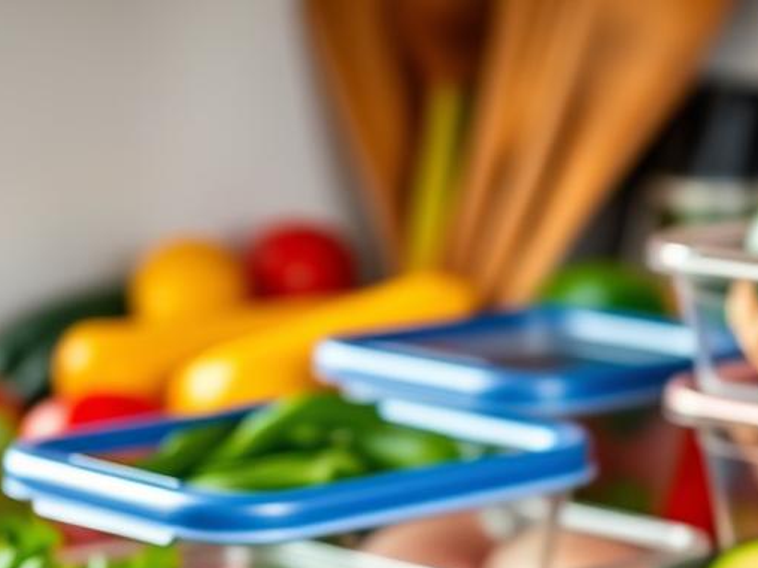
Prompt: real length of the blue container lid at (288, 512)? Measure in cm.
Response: 18.4 cm.

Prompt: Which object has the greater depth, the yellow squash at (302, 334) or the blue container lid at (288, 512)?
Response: The yellow squash.

